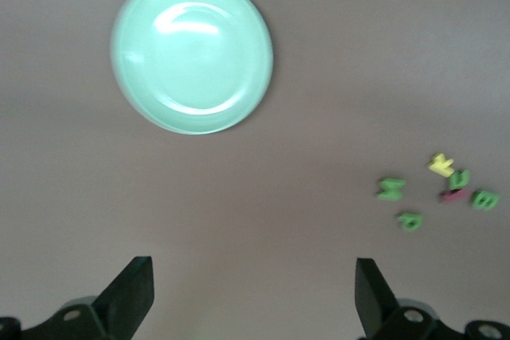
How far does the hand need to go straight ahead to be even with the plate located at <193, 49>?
About 30.6 centimetres, forward only.
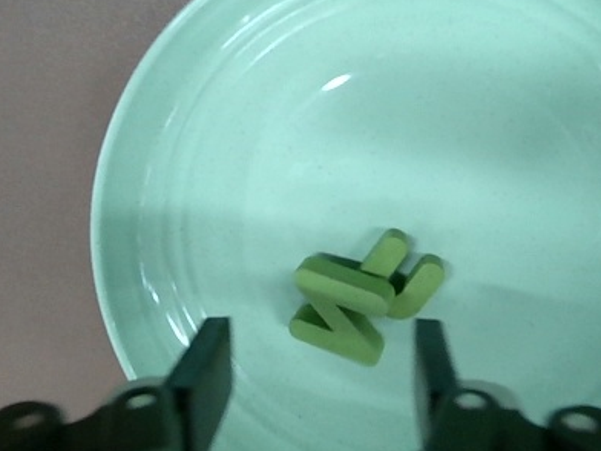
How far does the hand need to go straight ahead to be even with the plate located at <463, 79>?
About 2.3 centimetres, forward only.
